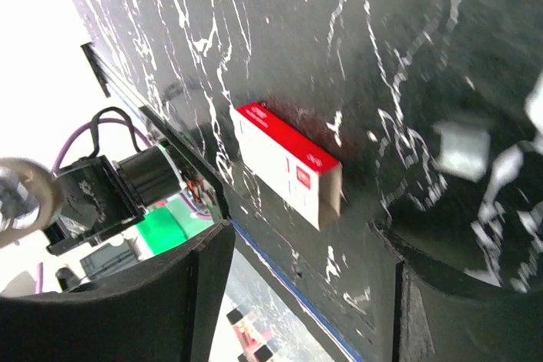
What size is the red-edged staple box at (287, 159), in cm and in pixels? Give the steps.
Actual size ≈ 7.7 cm
Edges: (231, 109), (340, 206)
Size in pixels = √((340 − 231)² + (206 − 109)²) = 146 px
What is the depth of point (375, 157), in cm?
13.2
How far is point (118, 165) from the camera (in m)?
0.358
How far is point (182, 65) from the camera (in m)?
0.244
